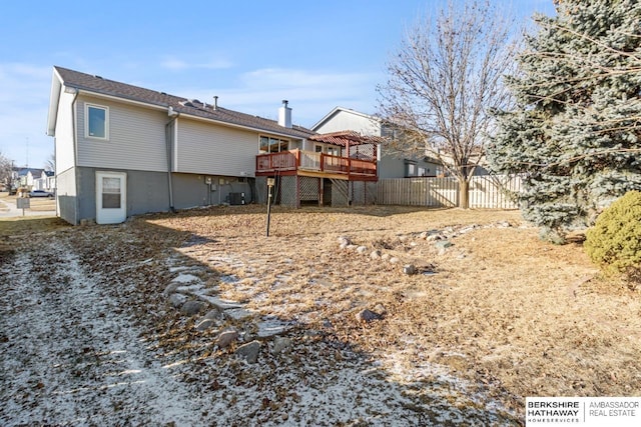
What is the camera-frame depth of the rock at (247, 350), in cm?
302.7
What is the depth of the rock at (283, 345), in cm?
312.9
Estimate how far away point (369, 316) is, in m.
3.690
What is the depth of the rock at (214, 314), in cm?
376.3
